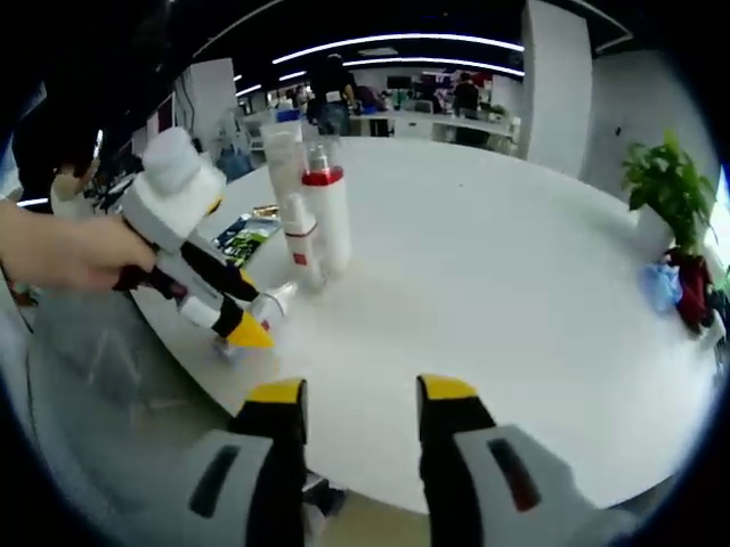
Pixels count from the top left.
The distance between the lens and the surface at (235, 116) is 286.0 cm.
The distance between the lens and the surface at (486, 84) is 325.6 cm.
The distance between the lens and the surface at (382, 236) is 36.2 cm.
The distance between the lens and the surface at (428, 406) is 8.2 cm.
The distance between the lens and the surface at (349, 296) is 27.2 cm.
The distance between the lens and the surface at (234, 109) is 294.0 cm.
